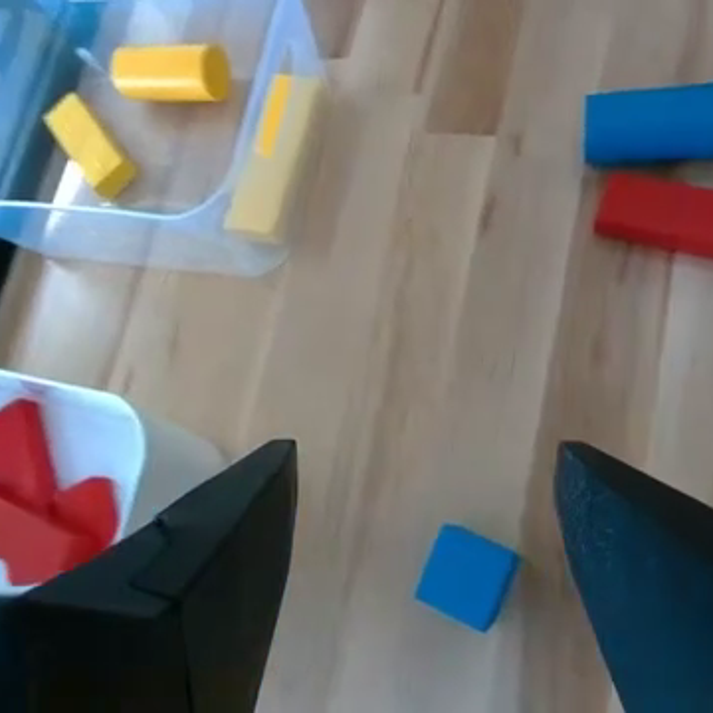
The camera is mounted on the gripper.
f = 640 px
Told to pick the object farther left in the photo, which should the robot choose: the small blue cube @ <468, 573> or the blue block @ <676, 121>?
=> The small blue cube
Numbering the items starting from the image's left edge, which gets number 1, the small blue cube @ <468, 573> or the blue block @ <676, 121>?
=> The small blue cube
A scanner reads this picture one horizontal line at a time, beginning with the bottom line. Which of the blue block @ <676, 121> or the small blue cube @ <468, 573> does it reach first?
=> The small blue cube
